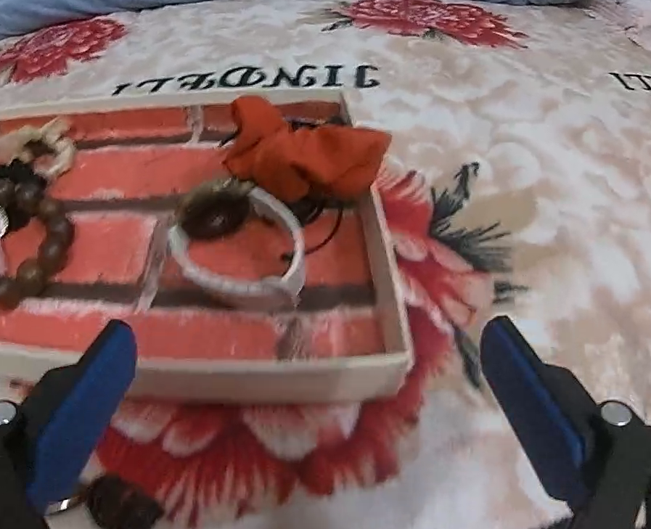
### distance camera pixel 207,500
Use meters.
0.155 m.

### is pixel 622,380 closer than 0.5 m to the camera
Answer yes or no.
Yes.

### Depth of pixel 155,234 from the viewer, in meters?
0.251 m.

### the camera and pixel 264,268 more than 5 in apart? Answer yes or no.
Yes.

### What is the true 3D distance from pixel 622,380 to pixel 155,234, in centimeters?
27.0 cm.

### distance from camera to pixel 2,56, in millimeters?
514 mm.

